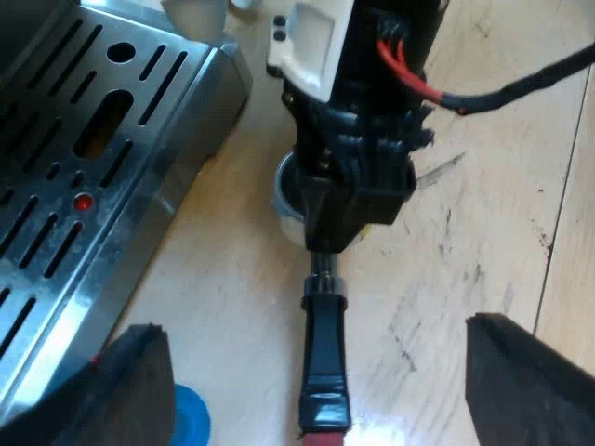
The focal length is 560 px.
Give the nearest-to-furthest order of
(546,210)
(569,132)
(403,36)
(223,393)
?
1. (403,36)
2. (223,393)
3. (546,210)
4. (569,132)

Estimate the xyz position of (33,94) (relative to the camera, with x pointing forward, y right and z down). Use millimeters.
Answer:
(361, -173, -91)

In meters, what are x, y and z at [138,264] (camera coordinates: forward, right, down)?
(0.340, -0.100, 0.016)

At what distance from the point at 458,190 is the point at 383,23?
22.0 centimetres

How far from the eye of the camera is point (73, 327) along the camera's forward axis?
0.299m

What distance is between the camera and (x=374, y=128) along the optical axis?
23.4 centimetres

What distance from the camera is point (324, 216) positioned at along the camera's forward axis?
0.260 metres

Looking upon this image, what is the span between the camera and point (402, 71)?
0.722ft

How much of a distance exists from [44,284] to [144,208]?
6.9 centimetres

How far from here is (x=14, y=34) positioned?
363 mm

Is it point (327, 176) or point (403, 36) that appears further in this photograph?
point (327, 176)

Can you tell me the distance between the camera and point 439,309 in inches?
14.54

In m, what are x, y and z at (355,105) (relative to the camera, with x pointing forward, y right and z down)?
(0.236, 0.021, -0.055)

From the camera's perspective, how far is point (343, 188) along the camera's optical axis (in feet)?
0.776

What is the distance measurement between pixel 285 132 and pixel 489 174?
0.509 ft

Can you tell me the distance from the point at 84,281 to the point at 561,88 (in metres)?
0.392

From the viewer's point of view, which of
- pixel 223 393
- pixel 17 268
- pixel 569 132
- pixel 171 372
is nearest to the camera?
pixel 171 372

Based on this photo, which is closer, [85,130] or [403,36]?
[403,36]

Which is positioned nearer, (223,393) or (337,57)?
(337,57)

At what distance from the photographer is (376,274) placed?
14.91 inches

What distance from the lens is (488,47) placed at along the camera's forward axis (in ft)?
1.578

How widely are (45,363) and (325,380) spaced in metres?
0.143

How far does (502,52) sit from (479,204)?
15.6cm
